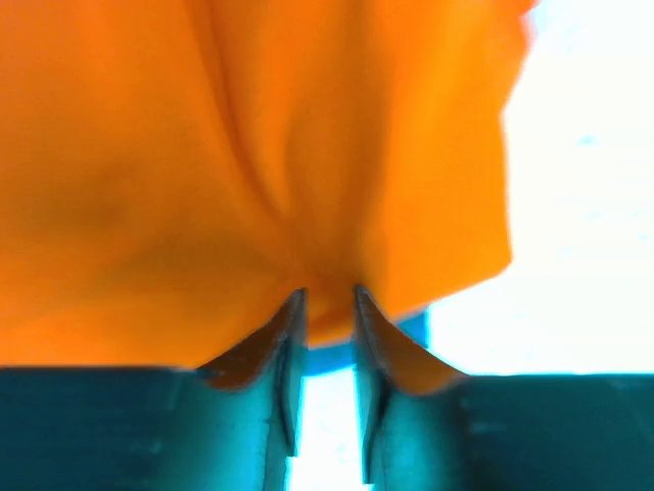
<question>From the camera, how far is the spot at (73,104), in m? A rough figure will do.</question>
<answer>Approximately 0.15m.</answer>
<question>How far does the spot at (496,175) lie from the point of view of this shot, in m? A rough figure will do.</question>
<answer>It's 0.18m away.</answer>
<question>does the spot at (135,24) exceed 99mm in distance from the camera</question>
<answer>Yes.</answer>
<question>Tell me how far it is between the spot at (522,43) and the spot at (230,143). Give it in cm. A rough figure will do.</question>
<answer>15cm</answer>
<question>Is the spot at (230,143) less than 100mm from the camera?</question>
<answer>No.</answer>
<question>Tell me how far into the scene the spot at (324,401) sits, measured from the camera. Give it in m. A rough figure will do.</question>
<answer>I'd estimate 0.24m.</answer>
